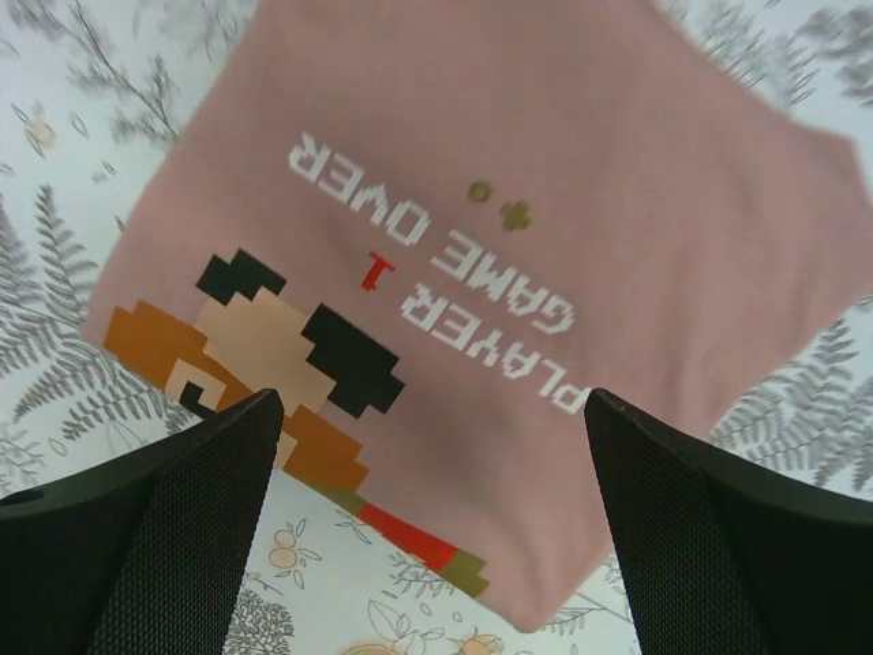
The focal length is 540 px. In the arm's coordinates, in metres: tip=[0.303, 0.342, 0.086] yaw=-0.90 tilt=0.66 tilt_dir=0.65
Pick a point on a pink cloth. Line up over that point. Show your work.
Pink cloth: pixel (656, 238)
Going straight down, the gripper lands at: (432, 363)
Error right in the picture ~ 0.078 m
Error up in the picture ~ 0.044 m
Picture right, in the arm's axes = (cos(yaw), sin(yaw)) = (cos(-0.90), sin(-0.90)) = (0.622, -0.783)
Picture up, in the arm's axes = (-sin(yaw), cos(yaw)) = (0.783, 0.622)
Move = error right * picture right + error up * picture up = 0.078 * (0.622, -0.783) + 0.044 * (0.783, 0.622) = (0.083, -0.034) m
New position = tip + move = (0.303, 0.342) + (0.083, -0.034) = (0.386, 0.308) m
Length of the move = sqrt(0.083**2 + (-0.034)**2) = 0.090 m
Lined up before moving (within 0.02 m)? 0.090 >= 0.02, so no
